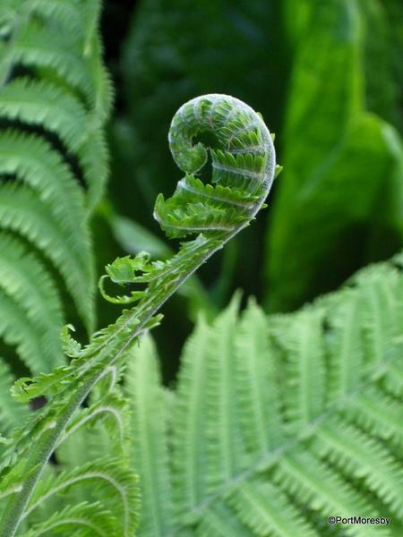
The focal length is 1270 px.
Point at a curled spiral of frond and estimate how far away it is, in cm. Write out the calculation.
Position in the image: (227, 164)
Edges: (199, 232), (236, 99)
Size in pixels = √((236 - 199)² + (232 - 99)²) = 138 px
True size ≈ 4.5 cm
Depth = focal length · true size / size in pixels = 1270 · 4.5 / 138 = 41.4 cm
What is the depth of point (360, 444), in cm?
60.8
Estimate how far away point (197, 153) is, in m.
0.434
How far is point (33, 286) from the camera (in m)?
0.594
